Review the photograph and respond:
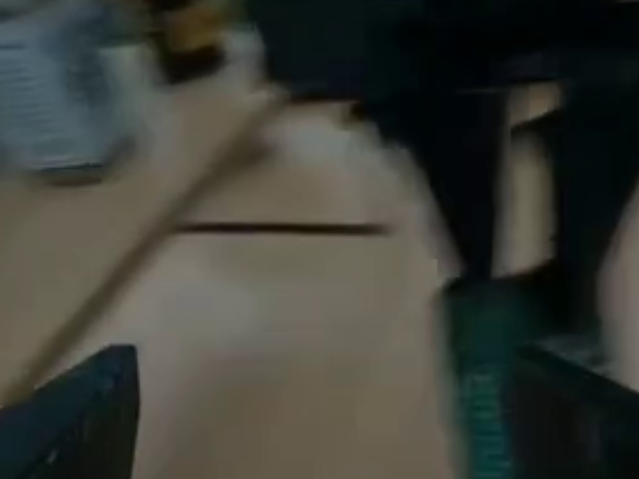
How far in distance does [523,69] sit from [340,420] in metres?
0.222

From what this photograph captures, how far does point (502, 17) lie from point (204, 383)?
293mm

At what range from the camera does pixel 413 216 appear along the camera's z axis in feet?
1.701

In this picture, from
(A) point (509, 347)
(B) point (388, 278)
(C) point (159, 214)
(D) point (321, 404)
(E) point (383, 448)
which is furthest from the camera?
(B) point (388, 278)

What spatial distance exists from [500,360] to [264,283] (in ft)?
0.945

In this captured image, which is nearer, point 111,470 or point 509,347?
point 111,470

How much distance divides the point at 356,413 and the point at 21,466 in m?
0.319

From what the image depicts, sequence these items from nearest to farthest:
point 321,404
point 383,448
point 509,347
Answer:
point 509,347, point 383,448, point 321,404

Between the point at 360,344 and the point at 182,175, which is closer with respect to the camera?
the point at 182,175

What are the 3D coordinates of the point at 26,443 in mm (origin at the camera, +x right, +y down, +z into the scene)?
(-29, 20, 72)

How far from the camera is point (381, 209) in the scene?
1.753 feet

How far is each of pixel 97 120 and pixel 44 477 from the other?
26.2 cm

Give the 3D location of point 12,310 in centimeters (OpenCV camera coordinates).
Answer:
(-10.6, 2.5, 24.8)

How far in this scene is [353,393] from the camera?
387 millimetres

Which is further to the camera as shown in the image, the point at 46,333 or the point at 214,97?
the point at 214,97

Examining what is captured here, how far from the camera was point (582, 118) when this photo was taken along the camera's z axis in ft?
0.634

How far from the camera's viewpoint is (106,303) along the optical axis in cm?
25.1

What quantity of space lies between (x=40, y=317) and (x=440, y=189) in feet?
0.452

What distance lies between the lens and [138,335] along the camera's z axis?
0.474 meters

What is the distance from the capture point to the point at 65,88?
0.295m

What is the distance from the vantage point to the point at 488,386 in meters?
0.219

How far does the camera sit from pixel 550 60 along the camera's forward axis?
0.647 feet

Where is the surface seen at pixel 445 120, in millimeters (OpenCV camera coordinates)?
(39, -37, 236)
